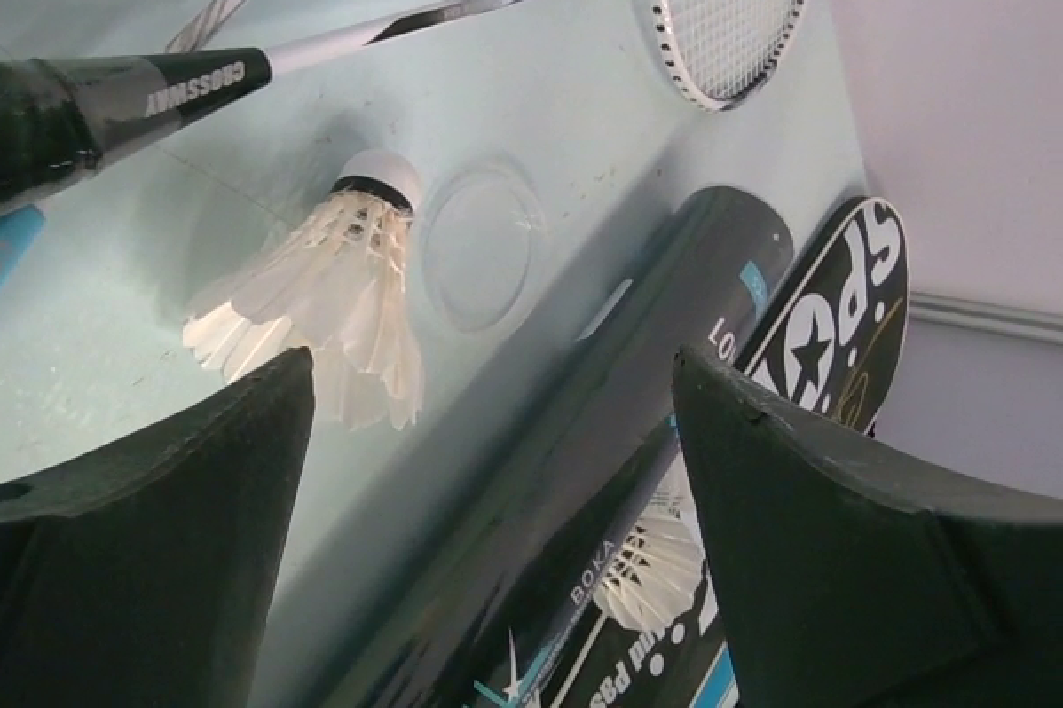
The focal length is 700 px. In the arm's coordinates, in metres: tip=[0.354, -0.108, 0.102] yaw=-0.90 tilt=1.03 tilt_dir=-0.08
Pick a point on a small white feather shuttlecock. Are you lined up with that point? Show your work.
Small white feather shuttlecock: pixel (650, 582)
Spot straight below the gripper: (346, 329)
Error right in the image ~ 0.176 m
Error up in the image ~ -0.169 m
Image right, in the arm's axes = (cos(yaw), sin(yaw)) = (cos(-0.90), sin(-0.90)) = (0.622, -0.783)
Image up, in the arm's axes = (-sin(yaw), cos(yaw)) = (0.783, 0.622)
Move = error right * image right + error up * image up = 0.176 * (0.622, -0.783) + (-0.169) * (0.783, 0.622) = (-0.023, -0.243) m
New position = tip + move = (0.354, -0.108) + (-0.023, -0.243) = (0.331, -0.351) m
Length of the move = sqrt((-0.023)**2 + (-0.243)**2) = 0.244 m
Lined up (within 0.02 m)? 0.244 >= 0.02, so no
